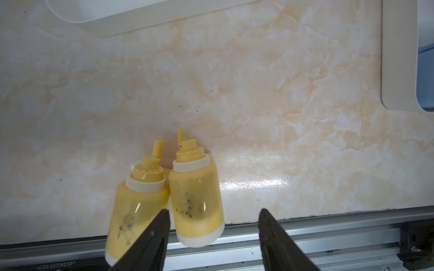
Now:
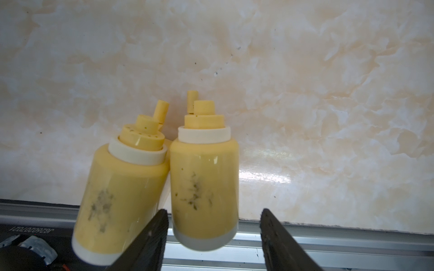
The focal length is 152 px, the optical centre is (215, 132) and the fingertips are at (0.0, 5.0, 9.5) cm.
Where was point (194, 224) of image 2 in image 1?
[191, 228]
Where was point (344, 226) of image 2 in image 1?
[318, 214]
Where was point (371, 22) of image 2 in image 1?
[305, 58]
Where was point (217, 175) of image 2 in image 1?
[203, 191]
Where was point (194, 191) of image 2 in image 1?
[188, 205]
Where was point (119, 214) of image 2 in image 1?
[138, 230]
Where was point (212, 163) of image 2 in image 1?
[198, 183]
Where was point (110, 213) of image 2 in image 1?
[132, 230]
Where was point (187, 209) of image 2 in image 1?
[185, 218]
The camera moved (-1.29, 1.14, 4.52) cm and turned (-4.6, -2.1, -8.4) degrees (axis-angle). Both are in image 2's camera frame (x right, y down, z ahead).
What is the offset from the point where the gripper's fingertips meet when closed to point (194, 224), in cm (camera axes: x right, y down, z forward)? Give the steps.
Same point in image 1: (191, 228)
Lens distortion: small, but non-square pixels can throw off triangulation
Depth: about 8.8 cm
Right of the camera: about -1.2 cm
Down from the camera: about 5.0 cm
Offset = (right, down, depth) - fingertips = (-1.2, 5.0, 8.8) - (0.0, 5.0, 9.5) = (-1.2, 0.0, -0.7) cm
Between the fingers? yes
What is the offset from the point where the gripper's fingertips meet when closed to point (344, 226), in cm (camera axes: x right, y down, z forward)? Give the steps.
Same point in image 1: (318, 214)
Lens distortion: small
Corrected for the turn = (318, 214) rotated by (4.6, 2.1, 8.4) degrees = (310, 215)
Disparity in x = 310 - 344 = -34 px
Pixels from centre = 310 - 215 = 95 px
Depth = (focal length * move right - pixels from centre * move ahead) / disparity = (152 * (-1.29) - 95 * 4.52) / (-34) = (-196.08 - 429.4) / (-34) = -625.48 / (-34) = 18.4 cm
Right of the camera: about 15.7 cm
Down from the camera: about 10.7 cm
Offset = (right, down, depth) - fingertips = (15.7, 10.7, 18.4) - (0.0, 5.0, 9.5) = (15.7, 5.7, 8.9) cm
Between the fingers? no
